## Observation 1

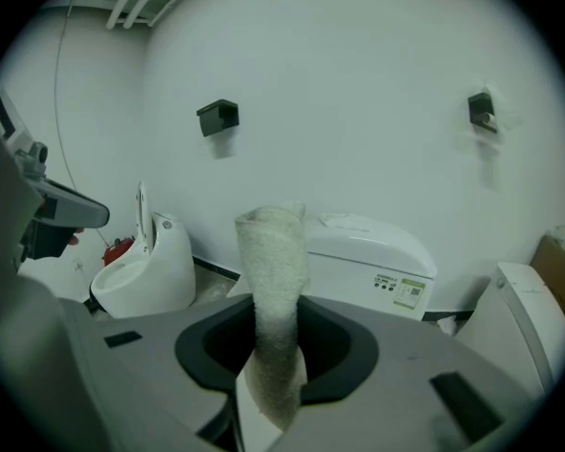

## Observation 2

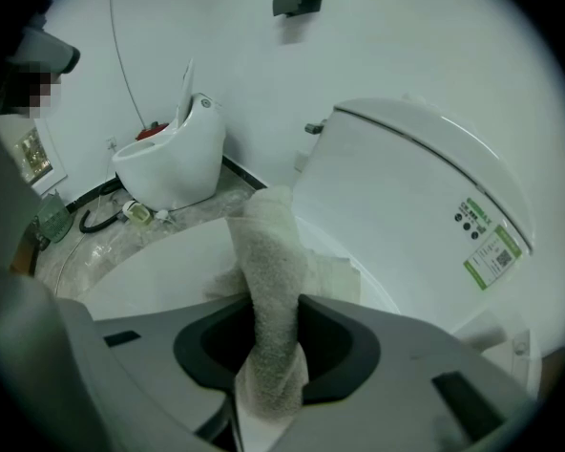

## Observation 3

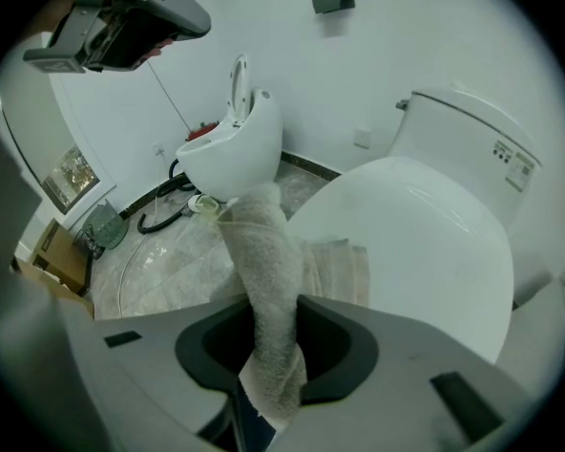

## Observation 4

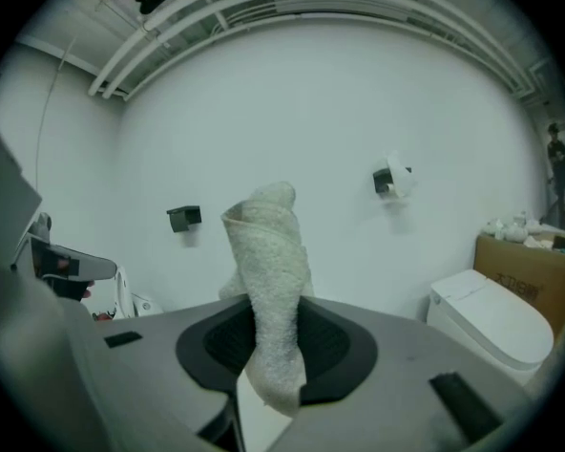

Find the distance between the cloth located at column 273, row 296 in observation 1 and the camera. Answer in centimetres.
Somewhere near 8.8 cm.
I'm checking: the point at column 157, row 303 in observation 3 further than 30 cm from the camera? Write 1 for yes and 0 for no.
1
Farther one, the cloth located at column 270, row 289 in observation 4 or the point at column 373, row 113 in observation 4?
That's the point at column 373, row 113 in observation 4.
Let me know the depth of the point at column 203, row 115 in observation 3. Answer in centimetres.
It's about 108.1 cm away.
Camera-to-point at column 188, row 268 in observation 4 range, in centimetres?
88.2 cm or so.
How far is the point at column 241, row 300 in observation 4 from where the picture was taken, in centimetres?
Roughly 8.9 cm from the viewpoint.
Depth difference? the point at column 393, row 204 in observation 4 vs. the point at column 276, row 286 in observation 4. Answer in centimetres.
About 58.2 cm further away.
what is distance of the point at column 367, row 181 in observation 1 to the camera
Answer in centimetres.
Its depth is about 49.4 cm.
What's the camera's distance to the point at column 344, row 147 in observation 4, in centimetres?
Depth: 67.7 cm.
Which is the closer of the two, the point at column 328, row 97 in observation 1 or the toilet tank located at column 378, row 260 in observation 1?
Looks like the toilet tank located at column 378, row 260 in observation 1.
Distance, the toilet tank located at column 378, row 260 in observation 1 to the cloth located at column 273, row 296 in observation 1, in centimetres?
Somewhere around 27.6 cm.
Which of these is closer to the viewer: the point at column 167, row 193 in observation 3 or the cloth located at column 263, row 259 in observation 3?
Pretty sure it's the cloth located at column 263, row 259 in observation 3.
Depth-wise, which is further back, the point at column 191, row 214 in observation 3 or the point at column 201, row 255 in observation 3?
The point at column 191, row 214 in observation 3 is further.
